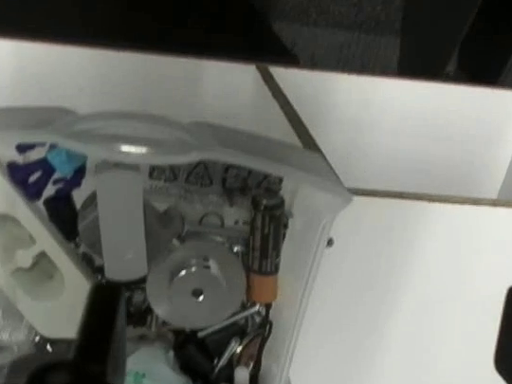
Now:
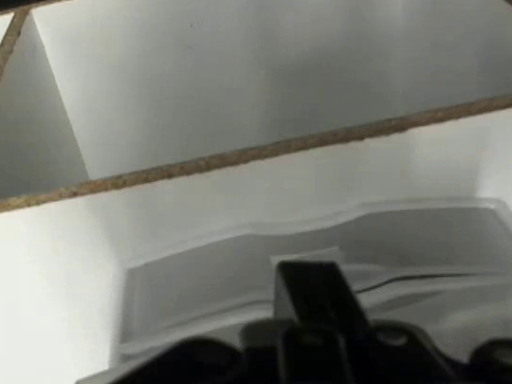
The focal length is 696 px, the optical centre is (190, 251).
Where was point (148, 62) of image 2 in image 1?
[39, 106]
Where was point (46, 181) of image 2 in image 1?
out of view
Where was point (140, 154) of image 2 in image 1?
hidden
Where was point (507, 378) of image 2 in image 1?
on the gripper
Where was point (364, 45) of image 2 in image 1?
hidden
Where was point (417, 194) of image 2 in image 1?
hidden
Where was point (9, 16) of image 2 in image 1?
out of view
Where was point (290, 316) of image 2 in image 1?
on the gripper
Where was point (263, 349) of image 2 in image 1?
on the gripper
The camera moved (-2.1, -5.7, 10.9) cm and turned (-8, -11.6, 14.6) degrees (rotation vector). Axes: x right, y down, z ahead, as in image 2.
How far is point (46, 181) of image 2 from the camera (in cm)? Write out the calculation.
Match in image 1: out of view, so can't triangulate
Depth by eye ≈ 48.5 cm
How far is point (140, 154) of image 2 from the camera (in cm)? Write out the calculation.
Match in image 1: hidden, so can't triangulate
Depth by eye ≈ 61.8 cm
